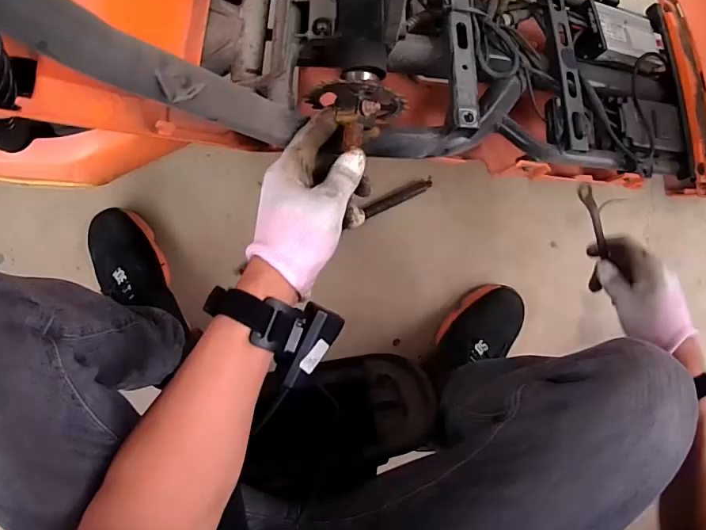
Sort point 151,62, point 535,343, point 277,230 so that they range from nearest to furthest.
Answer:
point 151,62 → point 277,230 → point 535,343

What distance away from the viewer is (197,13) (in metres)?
0.382

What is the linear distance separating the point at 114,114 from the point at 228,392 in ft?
0.722

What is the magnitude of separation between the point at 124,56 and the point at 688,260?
83.7cm

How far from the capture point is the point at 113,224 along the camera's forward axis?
569mm

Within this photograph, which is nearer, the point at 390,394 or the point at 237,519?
the point at 237,519

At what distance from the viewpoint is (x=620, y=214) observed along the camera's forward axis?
2.223 ft

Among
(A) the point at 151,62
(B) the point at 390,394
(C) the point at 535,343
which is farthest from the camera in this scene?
(C) the point at 535,343

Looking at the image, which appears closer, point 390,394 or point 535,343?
point 390,394

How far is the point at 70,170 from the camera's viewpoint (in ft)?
1.206

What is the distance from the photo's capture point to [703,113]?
0.419 metres

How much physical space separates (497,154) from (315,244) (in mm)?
252

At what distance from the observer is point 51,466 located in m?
0.231

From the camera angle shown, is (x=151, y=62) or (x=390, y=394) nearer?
(x=151, y=62)

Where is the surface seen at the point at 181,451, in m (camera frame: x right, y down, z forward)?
(-0.106, 0.117, 0.278)

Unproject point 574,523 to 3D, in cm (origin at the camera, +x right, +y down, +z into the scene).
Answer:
(13.3, 16.0, 24.6)

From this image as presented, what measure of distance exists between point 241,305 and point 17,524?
0.219 meters

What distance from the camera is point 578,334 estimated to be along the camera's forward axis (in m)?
0.669

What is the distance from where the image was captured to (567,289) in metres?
0.668

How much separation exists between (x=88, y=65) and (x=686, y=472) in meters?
0.514

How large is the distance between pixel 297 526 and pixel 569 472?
0.757 ft

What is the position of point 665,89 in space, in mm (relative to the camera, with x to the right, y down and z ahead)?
(367, -200, 461)

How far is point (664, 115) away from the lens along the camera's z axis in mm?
438
